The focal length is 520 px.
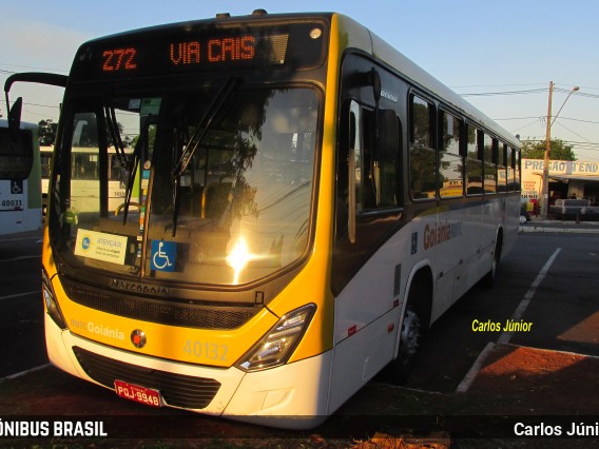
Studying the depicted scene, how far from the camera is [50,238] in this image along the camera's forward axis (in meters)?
4.07

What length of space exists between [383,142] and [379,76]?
0.49 meters

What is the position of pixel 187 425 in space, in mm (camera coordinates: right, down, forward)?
(-825, 1475, 3826)

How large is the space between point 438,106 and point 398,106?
154 centimetres

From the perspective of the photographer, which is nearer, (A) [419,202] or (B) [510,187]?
(A) [419,202]

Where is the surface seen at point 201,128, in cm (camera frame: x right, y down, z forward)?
(-65, -64, 346)

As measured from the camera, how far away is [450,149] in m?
6.44

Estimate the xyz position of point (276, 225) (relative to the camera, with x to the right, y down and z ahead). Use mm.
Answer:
(-145, 3, 3333)

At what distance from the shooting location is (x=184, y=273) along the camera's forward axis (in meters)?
3.41

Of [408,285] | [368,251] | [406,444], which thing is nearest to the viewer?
[406,444]

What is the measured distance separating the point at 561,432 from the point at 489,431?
58 centimetres

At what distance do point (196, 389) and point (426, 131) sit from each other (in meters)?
3.54

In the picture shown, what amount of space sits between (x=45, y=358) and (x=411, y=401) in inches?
143

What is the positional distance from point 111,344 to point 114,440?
65cm

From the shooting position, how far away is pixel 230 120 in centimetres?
351

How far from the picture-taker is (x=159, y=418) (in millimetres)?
3902

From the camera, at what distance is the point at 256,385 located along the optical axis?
10.5ft

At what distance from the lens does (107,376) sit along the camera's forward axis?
12.0ft

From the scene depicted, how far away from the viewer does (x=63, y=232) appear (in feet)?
13.3

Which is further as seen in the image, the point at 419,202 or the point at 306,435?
the point at 419,202

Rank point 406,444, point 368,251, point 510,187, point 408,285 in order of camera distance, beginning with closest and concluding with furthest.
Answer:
1. point 406,444
2. point 368,251
3. point 408,285
4. point 510,187

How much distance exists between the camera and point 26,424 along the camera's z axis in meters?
3.70

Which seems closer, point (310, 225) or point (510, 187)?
point (310, 225)
